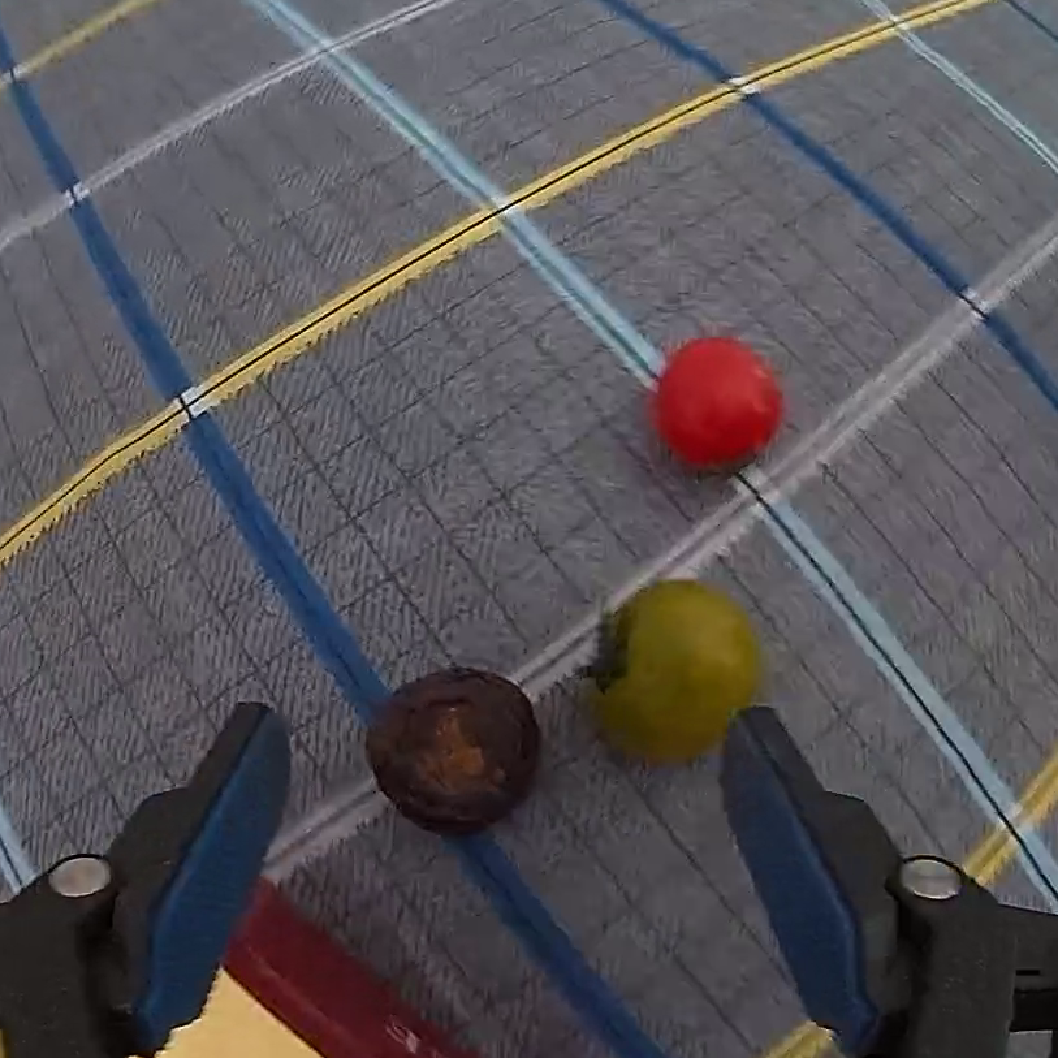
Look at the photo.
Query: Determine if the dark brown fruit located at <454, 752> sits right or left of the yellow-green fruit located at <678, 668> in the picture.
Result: Left
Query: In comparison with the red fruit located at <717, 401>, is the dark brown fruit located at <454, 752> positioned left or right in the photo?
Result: Left
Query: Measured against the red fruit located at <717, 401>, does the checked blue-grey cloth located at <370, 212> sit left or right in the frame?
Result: Left
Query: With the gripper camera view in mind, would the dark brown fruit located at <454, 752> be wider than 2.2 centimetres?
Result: Yes
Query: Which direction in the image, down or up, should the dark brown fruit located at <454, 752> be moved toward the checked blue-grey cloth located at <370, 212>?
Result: Up
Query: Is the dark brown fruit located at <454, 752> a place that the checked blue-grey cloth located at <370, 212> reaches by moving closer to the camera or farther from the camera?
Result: Closer
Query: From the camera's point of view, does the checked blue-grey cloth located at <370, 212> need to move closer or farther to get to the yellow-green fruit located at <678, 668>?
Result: Closer
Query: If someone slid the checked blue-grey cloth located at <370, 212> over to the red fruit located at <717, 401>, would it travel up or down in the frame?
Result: Down
